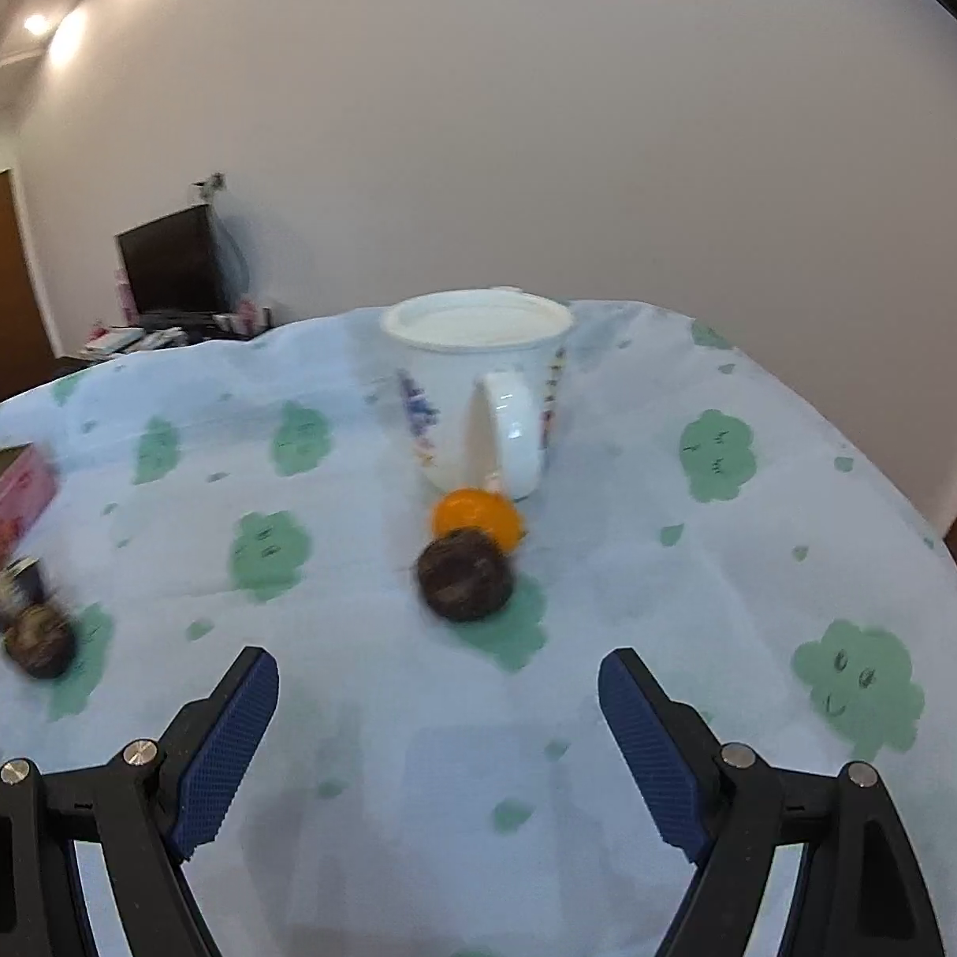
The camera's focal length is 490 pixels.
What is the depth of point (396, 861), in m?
0.130
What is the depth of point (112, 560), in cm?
24.8
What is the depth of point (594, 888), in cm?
11.7
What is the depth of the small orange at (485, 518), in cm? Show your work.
Real size ≈ 4.2 cm
Endpoints: (434, 508), (524, 527)
Size in the image = √((524 - 434)² + (527 - 508)²) = 92 px
Distance = focal length × real size / size in the image = 490 × 4.2 / 92 = 22.4 cm
